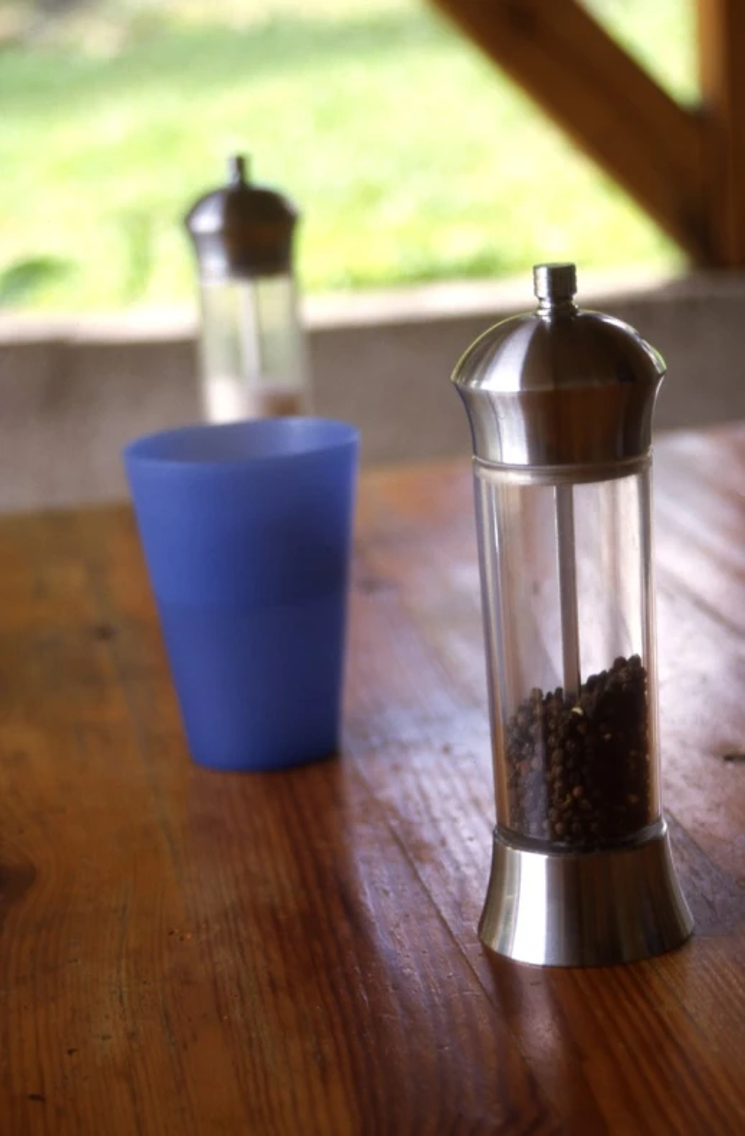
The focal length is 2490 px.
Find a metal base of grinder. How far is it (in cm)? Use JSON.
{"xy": [584, 905], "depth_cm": 70.5}
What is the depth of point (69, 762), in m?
0.923
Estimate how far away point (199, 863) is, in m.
0.805
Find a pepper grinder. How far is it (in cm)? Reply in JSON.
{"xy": [568, 633], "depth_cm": 71.6}
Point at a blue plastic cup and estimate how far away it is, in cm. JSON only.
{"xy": [250, 580], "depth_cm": 86.6}
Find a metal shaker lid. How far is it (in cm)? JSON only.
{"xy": [560, 383], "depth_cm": 67.4}
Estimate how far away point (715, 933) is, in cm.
71.5
